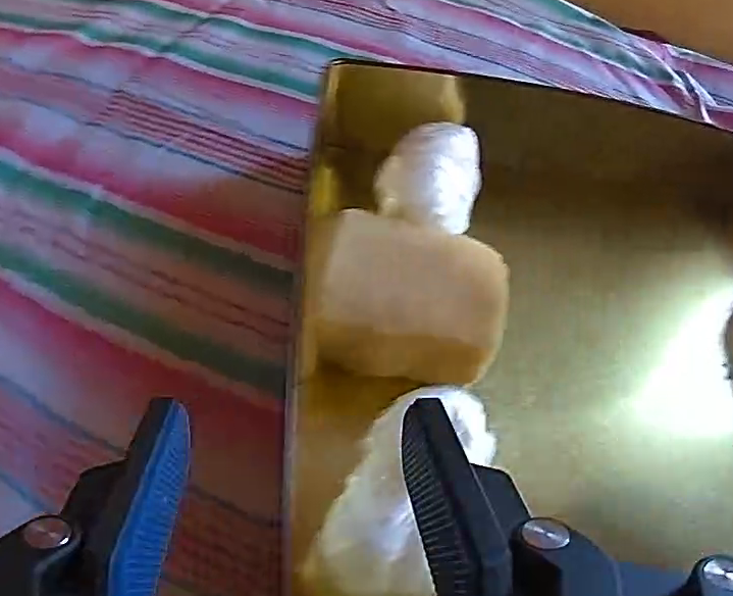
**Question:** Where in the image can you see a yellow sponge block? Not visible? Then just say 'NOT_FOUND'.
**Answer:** (411, 297)

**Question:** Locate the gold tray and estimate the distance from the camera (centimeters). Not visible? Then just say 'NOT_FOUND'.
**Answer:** (615, 167), 31.4 centimeters

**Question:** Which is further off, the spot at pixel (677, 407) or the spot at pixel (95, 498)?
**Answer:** The spot at pixel (677, 407)

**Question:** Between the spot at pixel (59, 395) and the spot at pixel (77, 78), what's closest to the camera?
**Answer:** The spot at pixel (59, 395)

